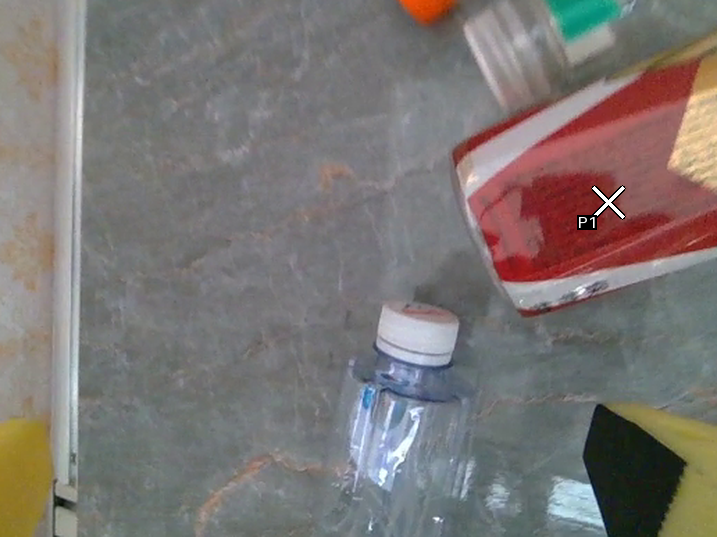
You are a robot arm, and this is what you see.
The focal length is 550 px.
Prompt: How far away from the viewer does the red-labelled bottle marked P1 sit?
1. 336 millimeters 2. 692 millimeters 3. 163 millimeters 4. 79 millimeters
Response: 3. 163 millimeters

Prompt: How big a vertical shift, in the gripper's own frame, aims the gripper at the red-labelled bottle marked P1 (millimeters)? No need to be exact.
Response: up by 9 millimeters

